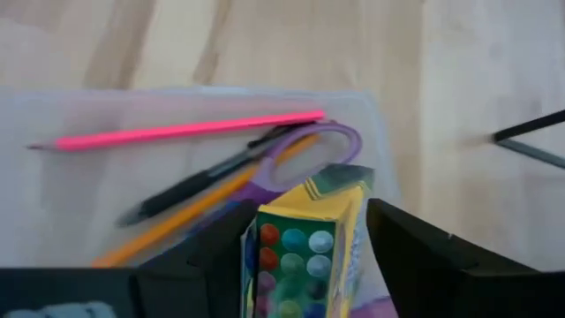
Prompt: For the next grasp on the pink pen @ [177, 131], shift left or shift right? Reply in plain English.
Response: With respect to the fingers, the pink pen @ [177, 131] is located on the left.

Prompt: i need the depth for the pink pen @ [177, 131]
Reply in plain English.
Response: Relative to the camera, the pink pen @ [177, 131] sits at a depth of 17.2 centimetres.

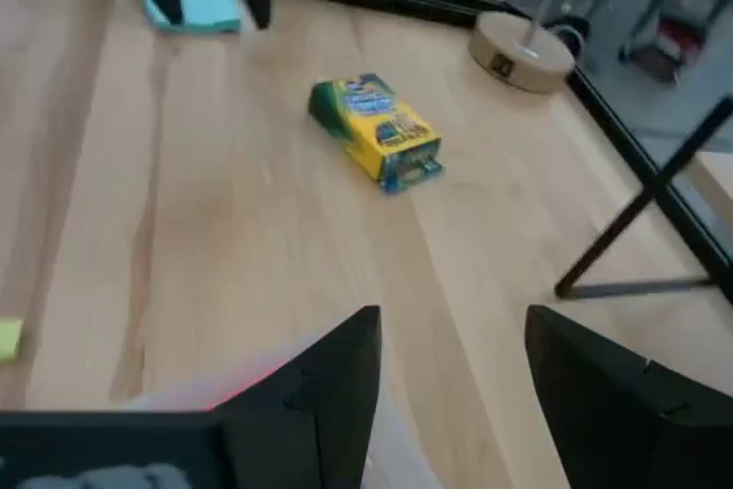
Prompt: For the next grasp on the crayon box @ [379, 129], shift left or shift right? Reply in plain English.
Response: With respect to the fingers, the crayon box @ [379, 129] is located on the left.

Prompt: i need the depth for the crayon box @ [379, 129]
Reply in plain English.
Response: Relative to the camera, the crayon box @ [379, 129] sits at a depth of 36.2 centimetres.

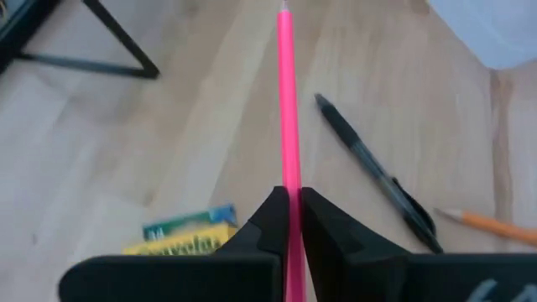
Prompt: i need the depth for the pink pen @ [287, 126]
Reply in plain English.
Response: Relative to the camera, the pink pen @ [287, 126] sits at a depth of 11.3 centimetres.

